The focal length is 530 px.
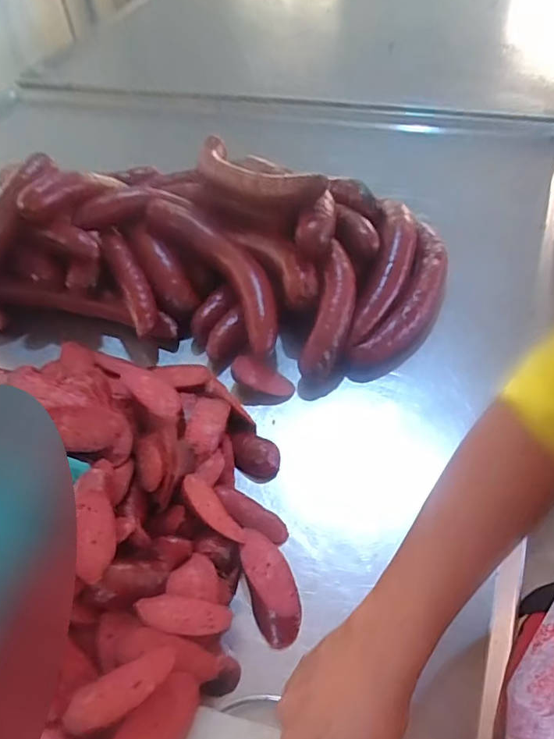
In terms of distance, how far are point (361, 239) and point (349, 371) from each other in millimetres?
183

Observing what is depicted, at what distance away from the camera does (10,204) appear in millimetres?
692

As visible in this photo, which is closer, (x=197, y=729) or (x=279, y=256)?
(x=197, y=729)

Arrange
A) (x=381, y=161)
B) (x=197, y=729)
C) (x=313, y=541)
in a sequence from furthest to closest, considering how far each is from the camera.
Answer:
(x=381, y=161), (x=313, y=541), (x=197, y=729)

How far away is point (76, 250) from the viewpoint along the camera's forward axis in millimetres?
689

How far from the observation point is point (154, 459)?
440mm

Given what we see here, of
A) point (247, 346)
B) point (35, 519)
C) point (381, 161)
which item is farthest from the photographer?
point (381, 161)

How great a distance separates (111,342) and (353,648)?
53.0 cm

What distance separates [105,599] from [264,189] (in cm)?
50.5

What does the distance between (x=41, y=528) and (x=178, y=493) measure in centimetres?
11.4

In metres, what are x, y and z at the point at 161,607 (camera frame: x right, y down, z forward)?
(-0.087, 0.181, 0.370)

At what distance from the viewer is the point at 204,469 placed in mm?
496

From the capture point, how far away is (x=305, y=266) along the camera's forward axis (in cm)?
64.5

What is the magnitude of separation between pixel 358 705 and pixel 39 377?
389mm

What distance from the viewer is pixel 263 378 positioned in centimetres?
59.5

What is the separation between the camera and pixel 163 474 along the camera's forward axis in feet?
1.422

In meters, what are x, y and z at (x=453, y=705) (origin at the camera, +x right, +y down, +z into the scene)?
(0.141, 0.269, 0.367)

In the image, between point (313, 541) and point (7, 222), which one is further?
point (7, 222)

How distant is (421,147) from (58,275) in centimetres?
74.1

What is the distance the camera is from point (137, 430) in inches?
20.68

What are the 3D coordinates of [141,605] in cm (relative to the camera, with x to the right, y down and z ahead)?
(-10.1, 17.8, 36.6)

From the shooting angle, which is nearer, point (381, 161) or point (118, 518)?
point (118, 518)

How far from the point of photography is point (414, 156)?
112.5 centimetres
